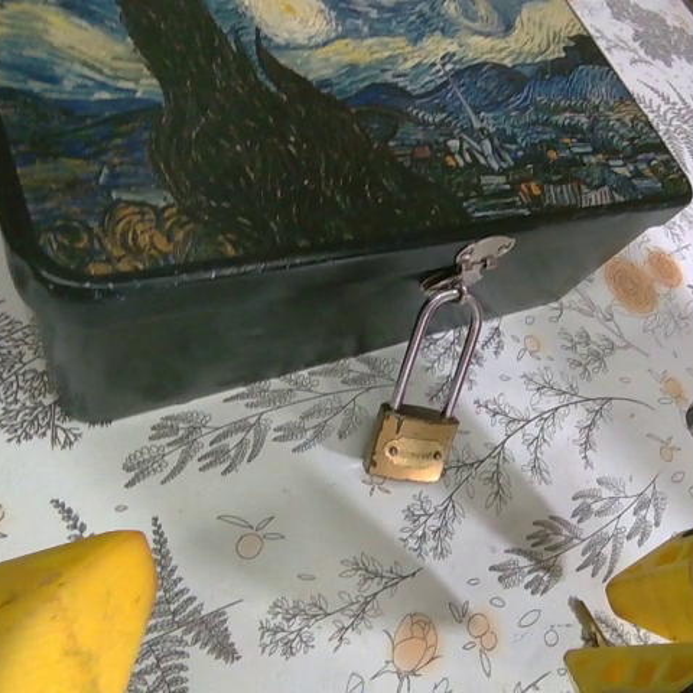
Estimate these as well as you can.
What forward distance along the approach axis separates the fingertips from the brass padlock at (409, 441)?
Answer:
9.7 centimetres
How much left-right adjustment before the fingers are lined up with the brass padlock at (409, 441)?
Answer:
left: 0.3 centimetres
